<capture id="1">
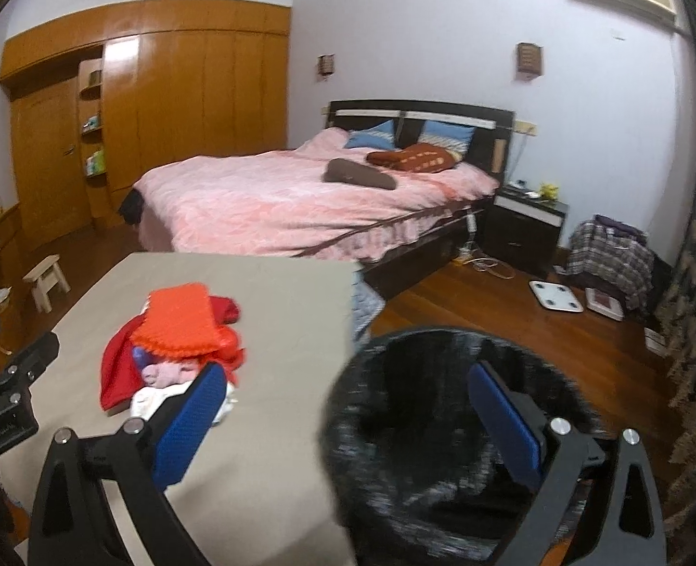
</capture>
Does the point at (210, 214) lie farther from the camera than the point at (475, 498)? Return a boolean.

True

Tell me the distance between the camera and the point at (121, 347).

270 mm.

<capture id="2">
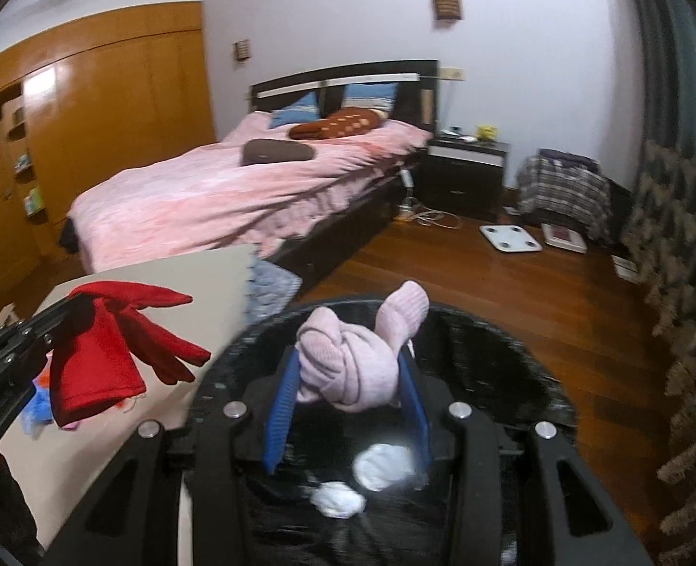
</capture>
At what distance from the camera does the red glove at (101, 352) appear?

113 mm.

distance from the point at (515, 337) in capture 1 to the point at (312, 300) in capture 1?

1056 mm.

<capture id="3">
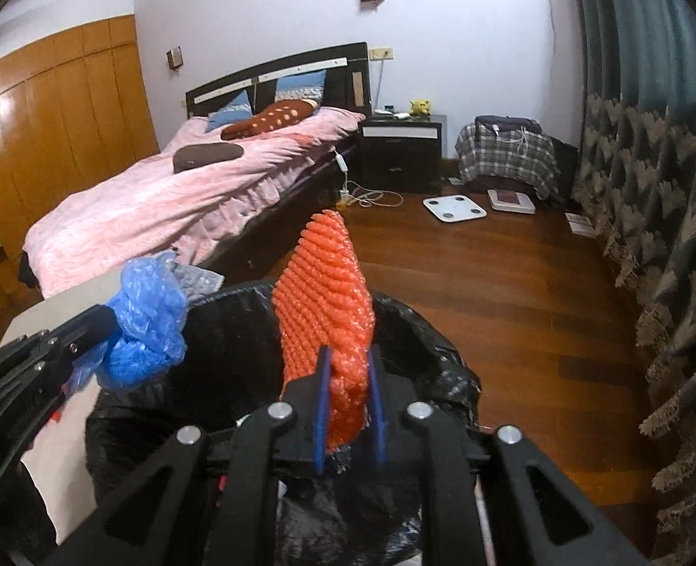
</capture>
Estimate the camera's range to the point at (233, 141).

1373 mm.

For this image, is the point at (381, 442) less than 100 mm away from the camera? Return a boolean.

True

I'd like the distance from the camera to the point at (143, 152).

2637 mm.

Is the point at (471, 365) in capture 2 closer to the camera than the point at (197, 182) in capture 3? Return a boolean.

True

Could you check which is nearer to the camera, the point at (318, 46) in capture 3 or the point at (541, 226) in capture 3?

The point at (541, 226) in capture 3.

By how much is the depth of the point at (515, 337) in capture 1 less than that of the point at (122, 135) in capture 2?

961 mm.

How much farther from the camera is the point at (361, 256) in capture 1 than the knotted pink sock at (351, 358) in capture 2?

1010 mm.

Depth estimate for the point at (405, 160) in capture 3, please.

1623 mm.

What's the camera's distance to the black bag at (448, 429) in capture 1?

374 mm.

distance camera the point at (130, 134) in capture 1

2069 mm.

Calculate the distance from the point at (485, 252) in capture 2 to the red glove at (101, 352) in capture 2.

1514 mm.

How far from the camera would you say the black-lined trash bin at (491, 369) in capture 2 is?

290 mm.

